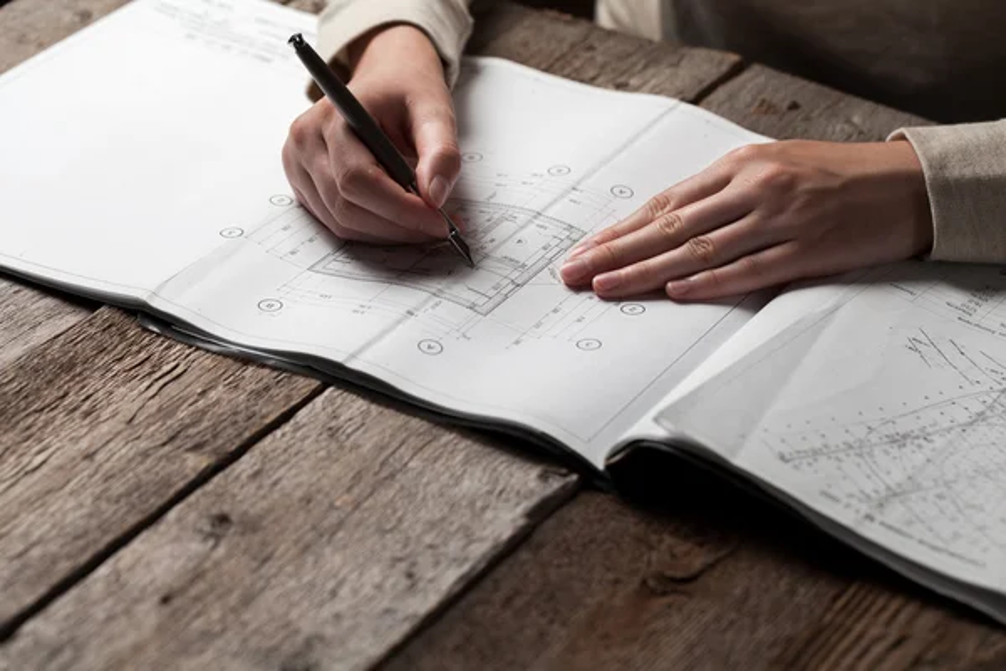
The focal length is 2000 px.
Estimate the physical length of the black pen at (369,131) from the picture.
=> It's about 135 millimeters long.
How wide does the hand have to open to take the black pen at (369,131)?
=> Close to 11 millimeters.
